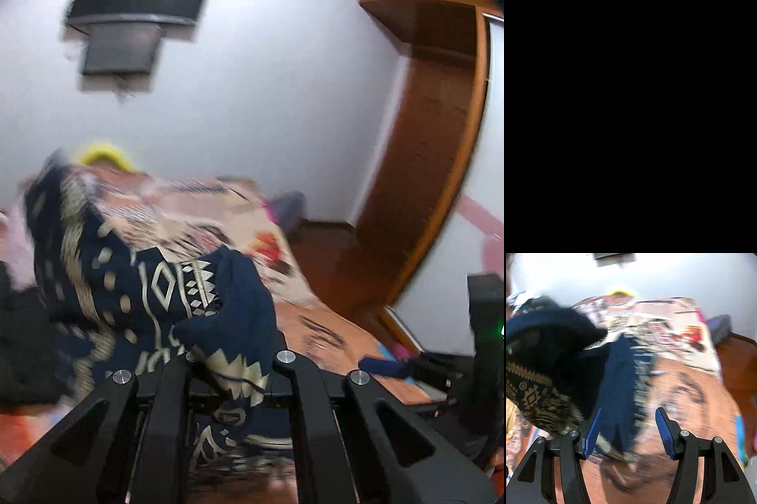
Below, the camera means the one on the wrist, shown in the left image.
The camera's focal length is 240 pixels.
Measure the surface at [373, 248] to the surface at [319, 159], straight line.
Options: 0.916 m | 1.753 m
0.916 m
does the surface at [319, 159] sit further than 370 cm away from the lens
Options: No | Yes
No
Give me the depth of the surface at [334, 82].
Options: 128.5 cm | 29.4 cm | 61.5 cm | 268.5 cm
128.5 cm
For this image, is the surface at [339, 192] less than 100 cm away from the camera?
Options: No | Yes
No
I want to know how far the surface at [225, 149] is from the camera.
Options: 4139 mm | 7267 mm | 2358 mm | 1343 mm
1343 mm
